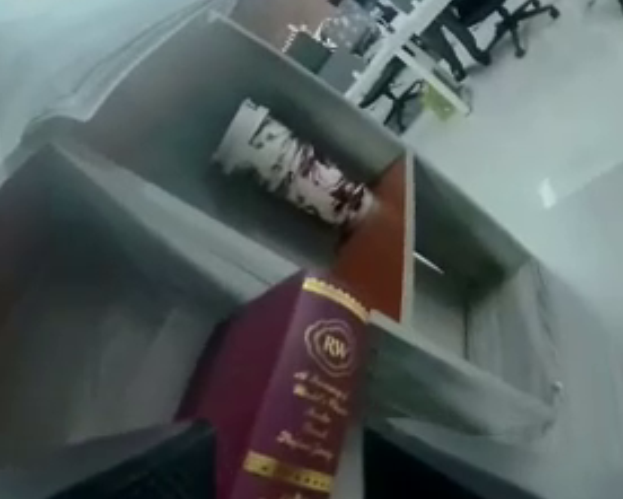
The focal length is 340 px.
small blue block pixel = Not found
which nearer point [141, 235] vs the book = The book
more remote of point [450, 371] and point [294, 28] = Point [294, 28]
